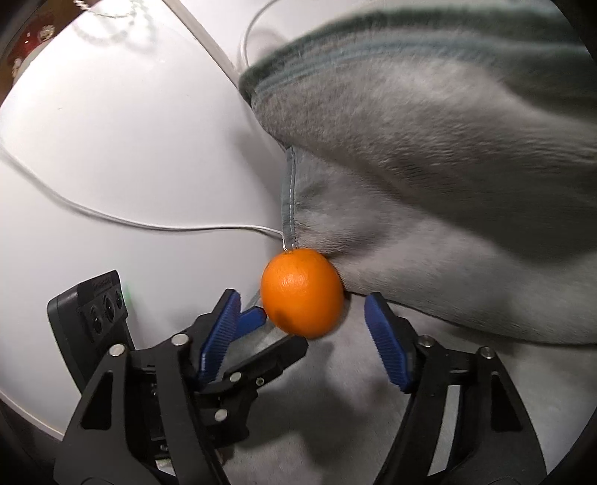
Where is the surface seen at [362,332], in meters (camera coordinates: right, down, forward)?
(0.048, 0.075, 0.160)

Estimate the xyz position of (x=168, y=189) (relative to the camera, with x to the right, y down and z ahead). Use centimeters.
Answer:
(-10.9, -3.8, 16.5)

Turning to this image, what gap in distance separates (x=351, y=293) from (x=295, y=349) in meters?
0.089

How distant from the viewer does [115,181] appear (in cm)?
13.5

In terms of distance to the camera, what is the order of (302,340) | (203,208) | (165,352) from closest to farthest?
(165,352) → (302,340) → (203,208)

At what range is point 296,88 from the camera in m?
0.114

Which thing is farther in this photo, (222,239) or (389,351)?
(222,239)

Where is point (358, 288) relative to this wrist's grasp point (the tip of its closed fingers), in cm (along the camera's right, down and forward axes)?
(4.4, 0.4, 3.9)

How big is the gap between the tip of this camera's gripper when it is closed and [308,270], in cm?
2.4

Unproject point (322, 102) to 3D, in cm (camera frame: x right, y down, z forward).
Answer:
(1.2, -7.3, 11.1)

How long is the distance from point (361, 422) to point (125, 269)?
219 millimetres

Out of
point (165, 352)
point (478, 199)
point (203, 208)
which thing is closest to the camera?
point (165, 352)

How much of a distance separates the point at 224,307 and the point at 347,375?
0.359 feet

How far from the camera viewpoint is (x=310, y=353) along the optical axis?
0.559 feet

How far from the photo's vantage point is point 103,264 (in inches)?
5.54

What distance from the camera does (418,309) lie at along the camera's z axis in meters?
0.146

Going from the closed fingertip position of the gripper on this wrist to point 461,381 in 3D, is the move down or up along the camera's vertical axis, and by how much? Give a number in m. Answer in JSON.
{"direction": "down", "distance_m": 0.017}

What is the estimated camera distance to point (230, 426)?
68 millimetres

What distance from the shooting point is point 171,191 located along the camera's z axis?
6.54 inches

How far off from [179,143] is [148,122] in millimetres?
33

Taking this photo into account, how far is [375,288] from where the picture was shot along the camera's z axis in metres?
0.157

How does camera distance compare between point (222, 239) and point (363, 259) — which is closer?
point (363, 259)

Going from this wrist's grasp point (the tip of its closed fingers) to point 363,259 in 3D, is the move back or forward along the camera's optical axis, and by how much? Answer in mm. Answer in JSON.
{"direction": "forward", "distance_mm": 31}

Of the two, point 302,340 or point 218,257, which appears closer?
point 302,340

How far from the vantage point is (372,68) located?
0.079m

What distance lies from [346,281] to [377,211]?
0.197 ft

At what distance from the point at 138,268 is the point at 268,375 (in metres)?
0.145
